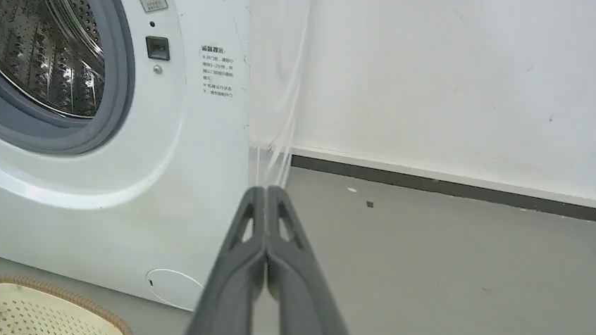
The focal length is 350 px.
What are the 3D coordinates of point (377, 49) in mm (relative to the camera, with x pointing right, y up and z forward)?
(173, 260, 793)

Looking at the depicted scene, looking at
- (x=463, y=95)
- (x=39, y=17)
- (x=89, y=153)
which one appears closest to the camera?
(x=89, y=153)

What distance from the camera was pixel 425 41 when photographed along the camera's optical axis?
2.523 ft

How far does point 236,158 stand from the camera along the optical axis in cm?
37.0

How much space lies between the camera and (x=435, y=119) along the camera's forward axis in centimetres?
85.7

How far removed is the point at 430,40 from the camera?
76.8 centimetres

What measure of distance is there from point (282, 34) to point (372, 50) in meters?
0.401

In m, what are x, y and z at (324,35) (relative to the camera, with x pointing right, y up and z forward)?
(0.057, 0.294, 0.792)

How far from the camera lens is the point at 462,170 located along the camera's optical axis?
919 millimetres

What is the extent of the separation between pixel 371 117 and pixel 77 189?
0.664 m

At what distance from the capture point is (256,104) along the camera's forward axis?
0.359 metres

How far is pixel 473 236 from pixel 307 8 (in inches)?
25.13

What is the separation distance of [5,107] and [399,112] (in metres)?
0.781

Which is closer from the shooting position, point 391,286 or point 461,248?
point 391,286

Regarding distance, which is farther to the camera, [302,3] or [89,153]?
[302,3]

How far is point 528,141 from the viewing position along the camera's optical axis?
2.804 feet

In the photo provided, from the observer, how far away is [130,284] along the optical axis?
57.1 cm

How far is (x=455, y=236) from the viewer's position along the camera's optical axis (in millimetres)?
851

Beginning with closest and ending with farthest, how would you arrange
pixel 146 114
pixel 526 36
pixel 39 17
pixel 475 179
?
pixel 146 114 < pixel 39 17 < pixel 526 36 < pixel 475 179

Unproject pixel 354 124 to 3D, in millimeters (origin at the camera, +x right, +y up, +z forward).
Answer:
(138, 109, 897)

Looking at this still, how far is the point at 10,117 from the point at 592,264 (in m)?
1.173

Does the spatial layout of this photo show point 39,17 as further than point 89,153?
Yes

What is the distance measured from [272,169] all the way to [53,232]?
37.4 cm
